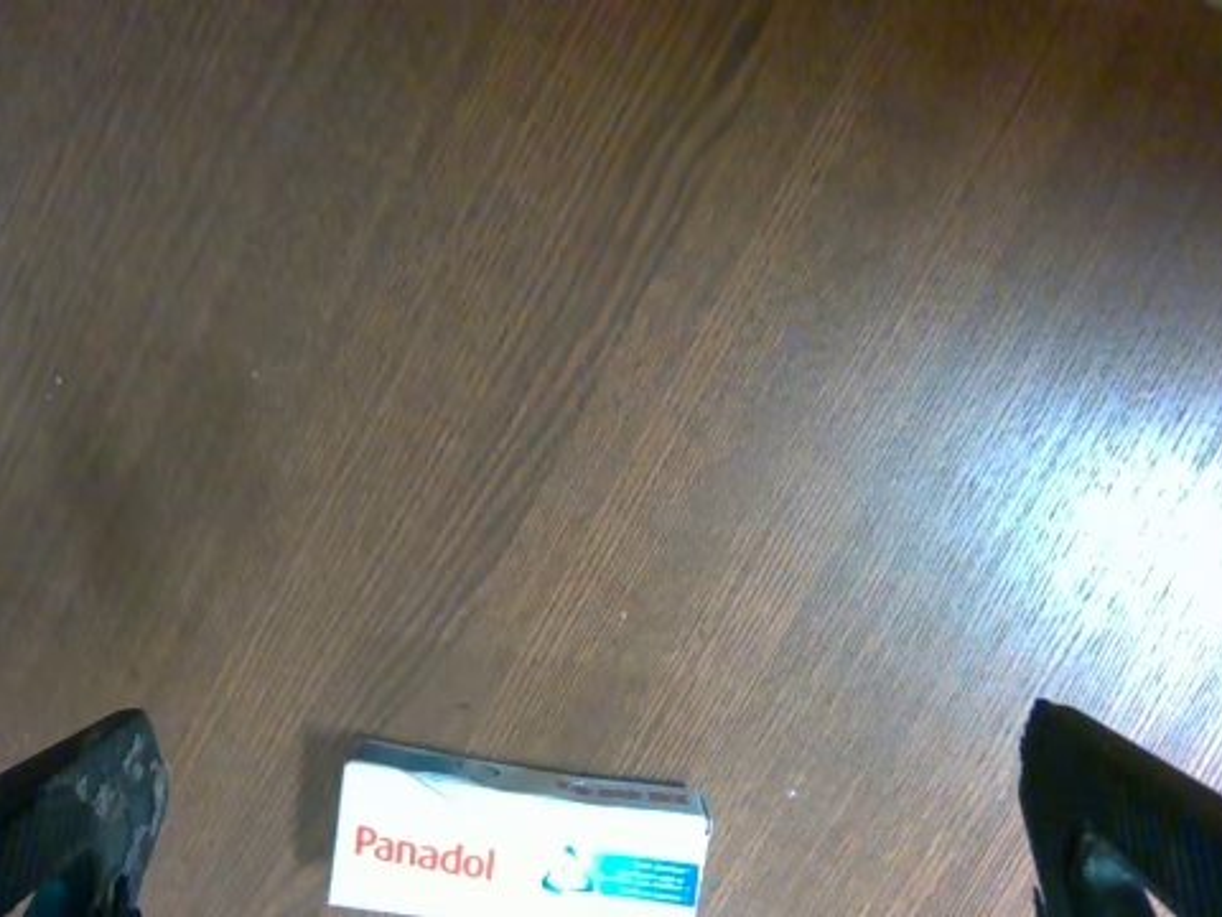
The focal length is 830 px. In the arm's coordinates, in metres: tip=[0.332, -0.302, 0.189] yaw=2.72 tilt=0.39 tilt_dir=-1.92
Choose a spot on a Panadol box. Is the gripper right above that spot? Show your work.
Panadol box: at (474, 836)
Spot straight below the gripper: (580, 534)
Gap right in the picture: about -0.033 m
Gap up in the picture: about -0.095 m
Picture right, in the arm's axes = (cos(yaw), sin(yaw)) = (cos(2.72), sin(2.72)) = (-0.912, 0.409)
Picture up, in the arm's axes = (-sin(yaw), cos(yaw)) = (-0.409, -0.912)
Move = gap right * picture right + gap up * picture up = -0.033 * (-0.912, 0.409) + (-0.095) * (-0.409, -0.912) = (0.069, 0.073) m
New position = tip + move = (0.332, -0.302) + (0.069, 0.073) = (0.401, -0.229) m
Distance to move = sqrt(0.069^2 + 0.073^2) = 0.100 m
Lined up (within 0.02 m)? 0.100 >= 0.02, so no
